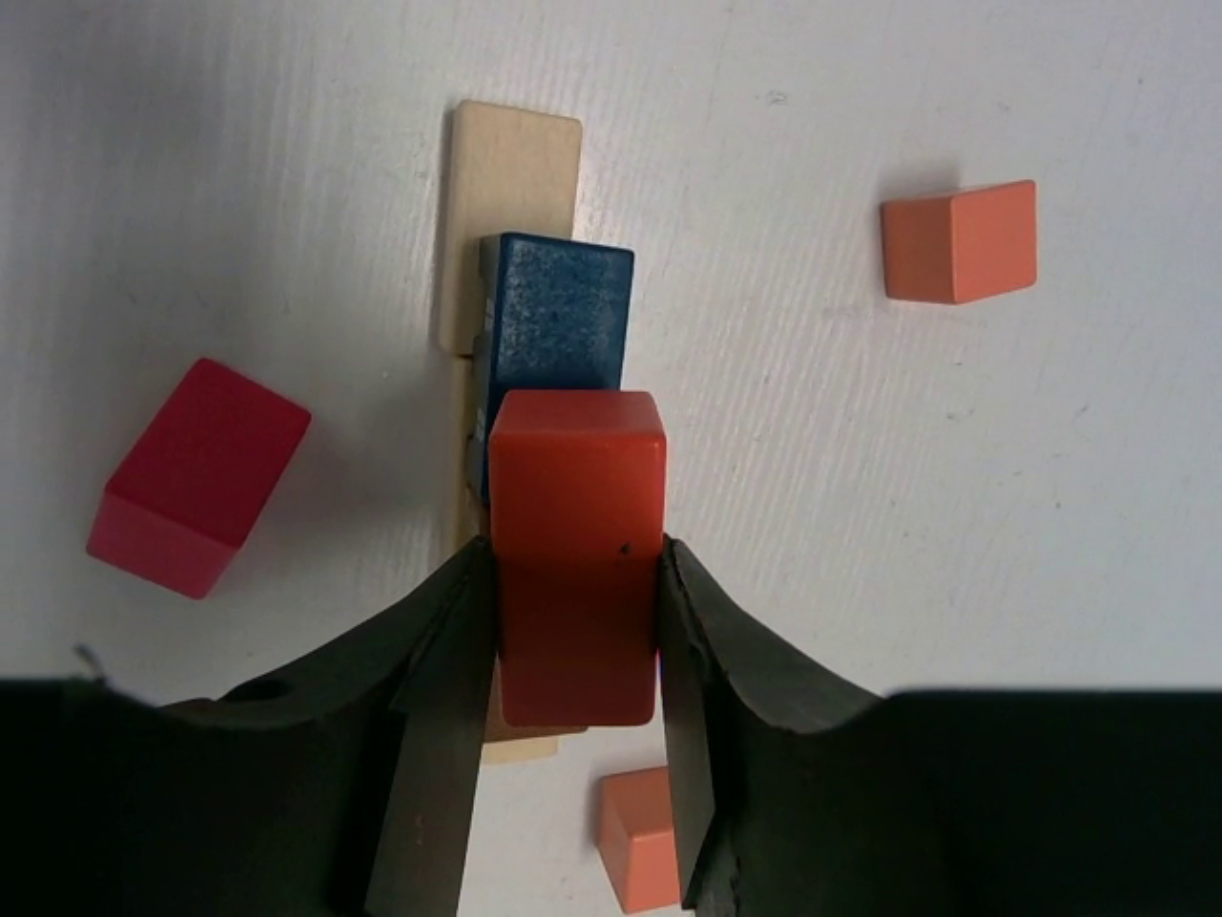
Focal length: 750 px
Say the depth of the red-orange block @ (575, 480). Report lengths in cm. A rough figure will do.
12 centimeters
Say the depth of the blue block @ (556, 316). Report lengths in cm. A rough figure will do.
16 centimeters
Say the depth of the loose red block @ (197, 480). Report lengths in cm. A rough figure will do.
17 centimeters
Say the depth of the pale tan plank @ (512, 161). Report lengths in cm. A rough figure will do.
18 centimeters
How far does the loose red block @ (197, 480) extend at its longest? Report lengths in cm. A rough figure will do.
6 centimeters
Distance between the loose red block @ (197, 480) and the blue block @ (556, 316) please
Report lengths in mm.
89 millimeters
